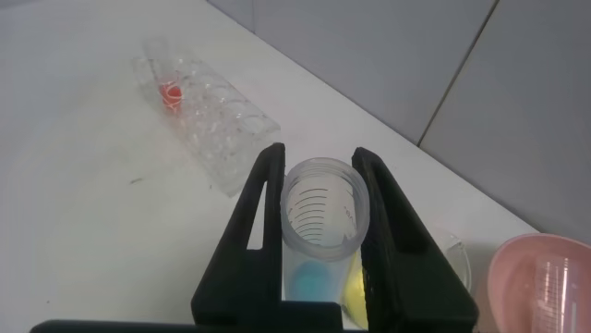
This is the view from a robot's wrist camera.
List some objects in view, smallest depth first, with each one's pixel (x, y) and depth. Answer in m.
- pink bowl: [512, 271], 0.292 m
- clear plastic tray: [218, 125], 0.439 m

